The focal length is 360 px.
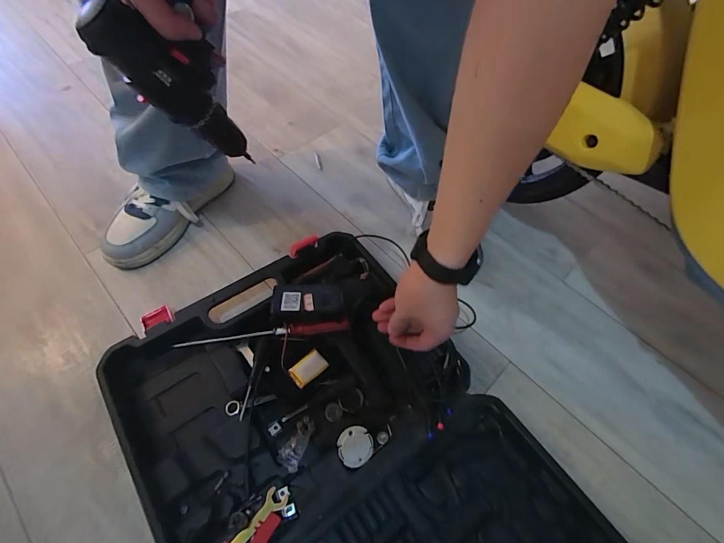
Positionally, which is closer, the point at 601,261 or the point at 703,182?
the point at 703,182

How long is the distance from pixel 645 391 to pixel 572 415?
129mm

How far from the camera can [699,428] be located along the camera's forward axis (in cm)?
52.6

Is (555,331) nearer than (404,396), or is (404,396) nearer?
(404,396)

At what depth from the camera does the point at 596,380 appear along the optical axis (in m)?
0.557

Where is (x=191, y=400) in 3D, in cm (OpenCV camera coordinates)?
(-23.6, 17.8, 49.7)

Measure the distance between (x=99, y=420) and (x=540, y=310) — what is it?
0.691 m

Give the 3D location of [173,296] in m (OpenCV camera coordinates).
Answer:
(-0.309, 0.041, 0.589)

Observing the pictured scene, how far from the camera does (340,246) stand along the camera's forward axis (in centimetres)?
61.6

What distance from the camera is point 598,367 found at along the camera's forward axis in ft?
1.868

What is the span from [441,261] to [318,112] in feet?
2.280

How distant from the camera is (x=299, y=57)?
1045 mm

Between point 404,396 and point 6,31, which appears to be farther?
point 6,31

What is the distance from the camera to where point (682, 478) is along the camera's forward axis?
488 millimetres

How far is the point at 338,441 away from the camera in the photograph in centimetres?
45.8

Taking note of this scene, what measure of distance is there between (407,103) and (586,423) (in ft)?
1.734

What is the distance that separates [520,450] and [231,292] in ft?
1.523

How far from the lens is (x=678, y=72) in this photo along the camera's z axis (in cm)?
43.3

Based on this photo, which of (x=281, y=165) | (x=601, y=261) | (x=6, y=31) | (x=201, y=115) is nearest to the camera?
(x=201, y=115)

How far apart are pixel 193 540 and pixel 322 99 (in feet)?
2.961

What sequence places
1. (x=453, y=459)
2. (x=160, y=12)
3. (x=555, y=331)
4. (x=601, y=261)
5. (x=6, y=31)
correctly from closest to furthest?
(x=160, y=12)
(x=453, y=459)
(x=555, y=331)
(x=601, y=261)
(x=6, y=31)

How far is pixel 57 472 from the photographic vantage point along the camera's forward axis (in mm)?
449

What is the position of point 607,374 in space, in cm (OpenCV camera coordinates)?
(38.4, 16.1, 56.2)
